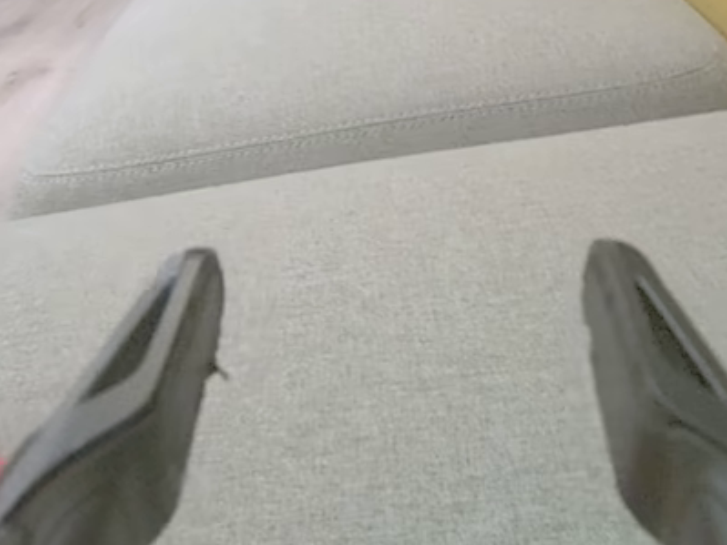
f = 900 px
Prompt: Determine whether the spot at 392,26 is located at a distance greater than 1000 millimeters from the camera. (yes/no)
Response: no

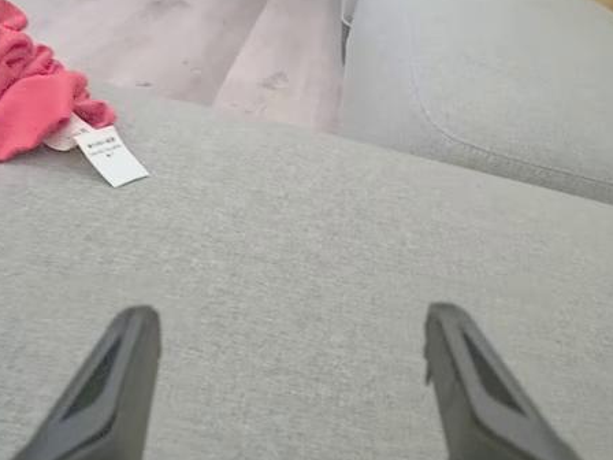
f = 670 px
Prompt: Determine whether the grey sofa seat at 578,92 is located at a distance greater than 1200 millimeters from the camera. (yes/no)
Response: no

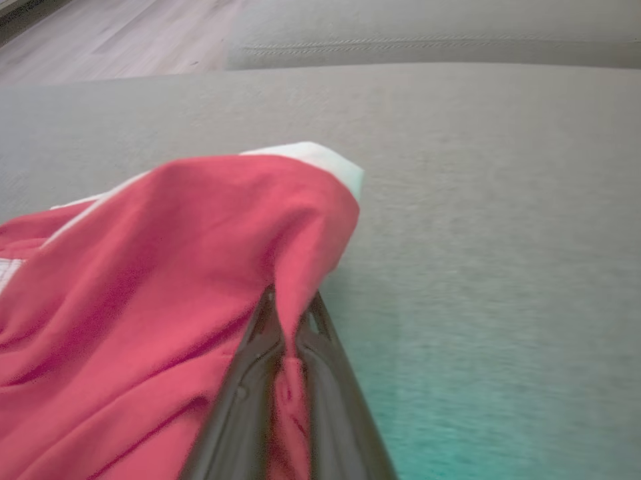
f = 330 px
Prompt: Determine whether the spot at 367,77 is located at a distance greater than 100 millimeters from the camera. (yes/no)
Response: yes

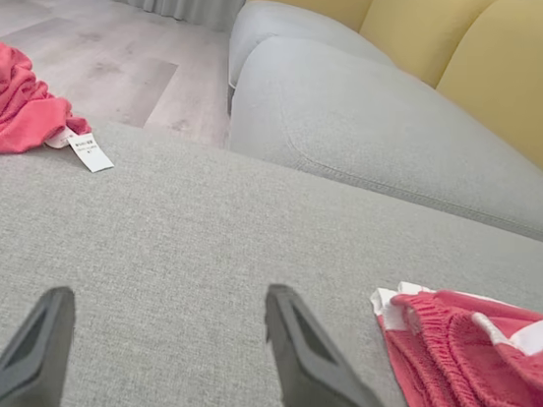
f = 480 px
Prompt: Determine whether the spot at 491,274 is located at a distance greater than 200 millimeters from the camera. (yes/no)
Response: yes

